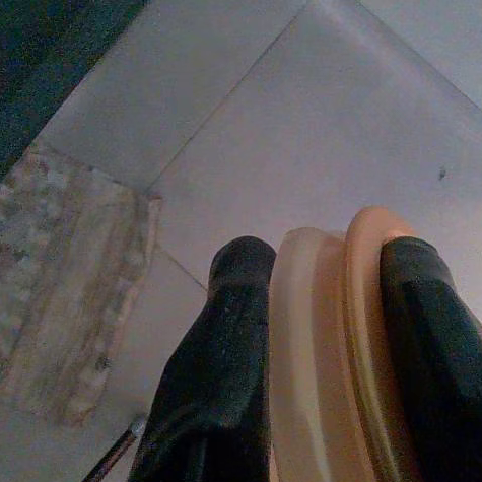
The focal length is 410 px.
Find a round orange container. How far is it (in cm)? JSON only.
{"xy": [321, 356], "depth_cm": 7.1}
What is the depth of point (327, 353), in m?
0.072
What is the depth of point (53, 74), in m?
0.579
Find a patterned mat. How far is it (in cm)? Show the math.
Position in the image: (56, 285)
Edge pixels: (3, 398), (87, 166)
Span in pixels = sqrt((87 - 3)**2 + (398 - 166)**2) = 247 px
True span ~ 38.0 cm
Depth = focal length * true span / span in pixels = 410 * 38.0 / 247 = 63.1 cm
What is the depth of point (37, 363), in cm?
62.7
